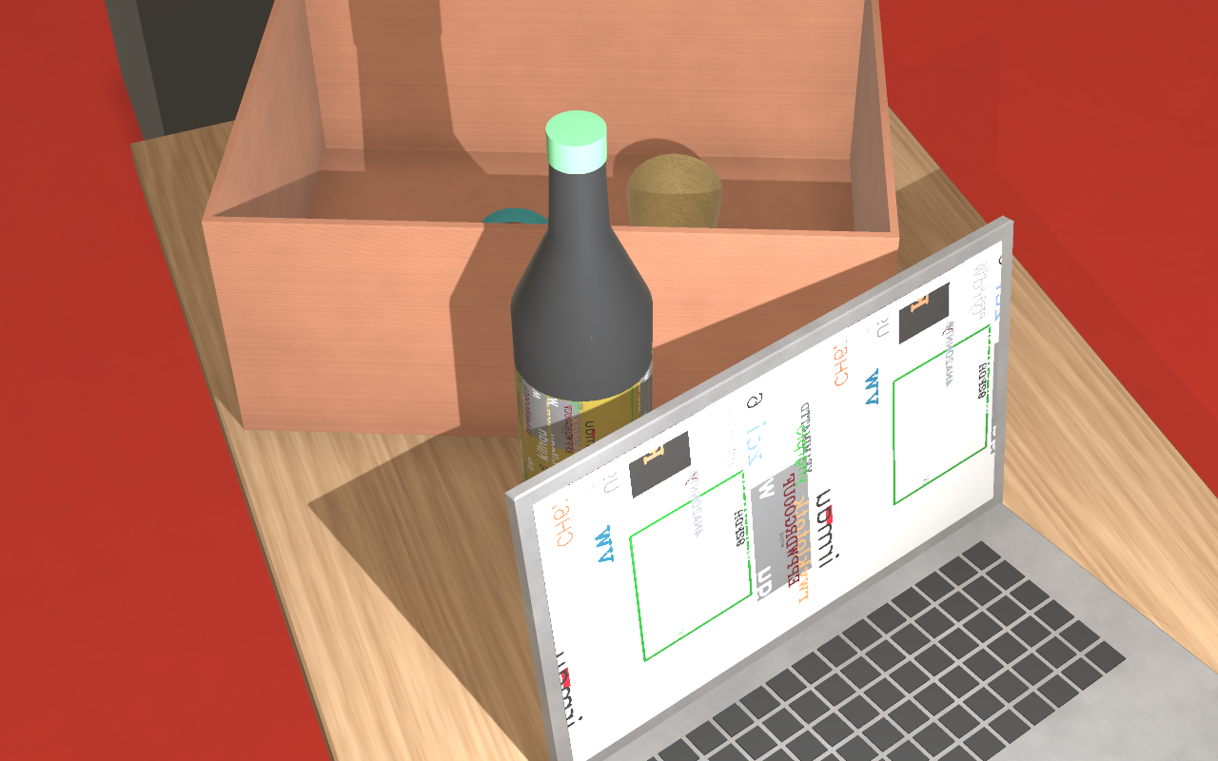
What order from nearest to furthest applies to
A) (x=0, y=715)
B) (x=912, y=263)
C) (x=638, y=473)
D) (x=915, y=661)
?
(x=638, y=473)
(x=915, y=661)
(x=912, y=263)
(x=0, y=715)

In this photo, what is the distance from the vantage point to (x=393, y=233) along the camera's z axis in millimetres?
1099

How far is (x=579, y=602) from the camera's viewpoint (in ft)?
3.100

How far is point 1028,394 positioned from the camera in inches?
48.50

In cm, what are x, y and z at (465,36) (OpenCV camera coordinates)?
(-10.2, -24.4, 135.4)

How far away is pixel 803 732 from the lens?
102.6 cm

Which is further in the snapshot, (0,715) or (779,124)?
(0,715)

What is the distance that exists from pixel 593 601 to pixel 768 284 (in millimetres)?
251

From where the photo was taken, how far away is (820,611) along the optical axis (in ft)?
3.545

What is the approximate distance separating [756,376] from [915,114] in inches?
82.50

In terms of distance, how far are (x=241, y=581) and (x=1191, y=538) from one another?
1408mm

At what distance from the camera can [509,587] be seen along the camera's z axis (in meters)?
1.120

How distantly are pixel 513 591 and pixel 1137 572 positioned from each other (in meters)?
0.367

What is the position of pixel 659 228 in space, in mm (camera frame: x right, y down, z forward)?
(29, -87, 1090)

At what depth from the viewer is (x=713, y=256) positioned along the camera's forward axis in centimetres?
109.8

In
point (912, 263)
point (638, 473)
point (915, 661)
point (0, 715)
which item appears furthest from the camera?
point (0, 715)

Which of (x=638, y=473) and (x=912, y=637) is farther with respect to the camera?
(x=912, y=637)

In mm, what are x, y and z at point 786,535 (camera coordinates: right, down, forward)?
(95, 83, 1027)

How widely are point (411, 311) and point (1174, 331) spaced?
1705mm

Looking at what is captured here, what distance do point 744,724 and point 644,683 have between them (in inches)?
2.54

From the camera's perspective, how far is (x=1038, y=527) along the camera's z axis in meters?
1.149

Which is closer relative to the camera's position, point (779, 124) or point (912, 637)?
point (912, 637)

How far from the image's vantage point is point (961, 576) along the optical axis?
1.104 meters
